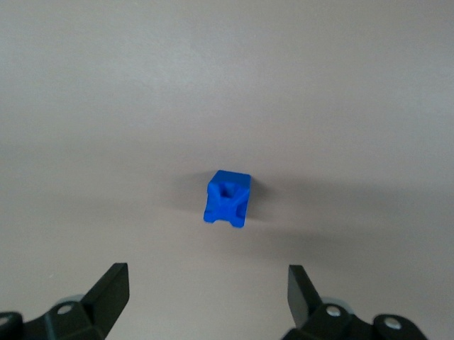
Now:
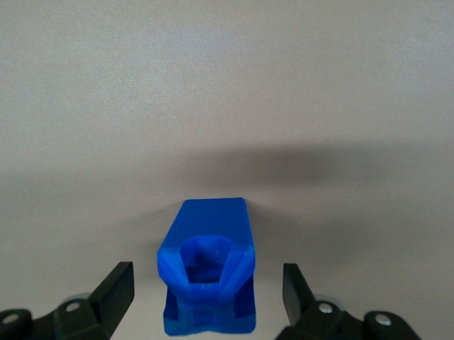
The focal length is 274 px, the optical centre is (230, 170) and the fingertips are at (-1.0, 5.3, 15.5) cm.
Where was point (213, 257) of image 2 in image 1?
[230, 192]
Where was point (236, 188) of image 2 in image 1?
[247, 169]
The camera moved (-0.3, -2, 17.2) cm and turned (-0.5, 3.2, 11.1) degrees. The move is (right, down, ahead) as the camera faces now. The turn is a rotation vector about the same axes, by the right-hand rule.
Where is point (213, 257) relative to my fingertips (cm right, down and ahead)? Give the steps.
Match in image 1: (230, 192)
Lens distortion: small
Corrected for the turn = (230, 192) rotated by (0.5, -3.2, -11.1) degrees = (219, 191)
Shift in y = 191 - 257 = -66 px
Pixels from centre = 191 - 170 = 21 px
Depth = (focal length * move down - pixels from centre * move ahead) / shift = (274 * (-2) - 21 * 17.2) / (-66) = (-548 - 361.2) / (-66) = -909.2 / (-66) = 13.8 cm
Right of the camera = (x - centre x) * depth / focal length = (213 - 230) * 13.8 / 274 = -0.9 cm
Down from the camera = (y - centre y) * depth / focal length = (257 - 170) * 13.8 / 274 = 4.4 cm
From the fingertips = (right, down, depth) - fingertips = (-0.9, 4.4, 13.8) - (-1.0, 5.3, 15.5) = (0.1, -0.9, -1.7) cm
If I closed now, would that point be between the fingertips? maybe
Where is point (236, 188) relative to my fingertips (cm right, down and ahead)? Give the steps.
Match in image 1: (247, 169)
Lens distortion: small
Corrected for the turn = (247, 169) rotated by (0.5, -3.2, -11.1) degrees = (231, 165)
Shift in y = 165 - 188 = -23 px
Pixels from centre = 165 - 170 = -5 px
Depth = (focal length * move down - pixels from centre * move ahead) / shift = (274 * (-2) - (-5) * 17.2) / (-23) = (-548 - (-86)) / (-23) = -462 / (-23) = 20.1 cm
Right of the camera = (x - centre x) * depth / focal length = (236 - 230) * 20.1 / 274 = 0.4 cm
Down from the camera = (y - centre y) * depth / focal length = (188 - 170) * 20.1 / 274 = 1.3 cm
From the fingertips = (right, down, depth) - fingertips = (0.4, 1.3, 20.1) - (-1.0, 5.3, 15.5) = (1.4, -4.0, 4.6) cm
If I closed now, would that point be between the fingertips? no
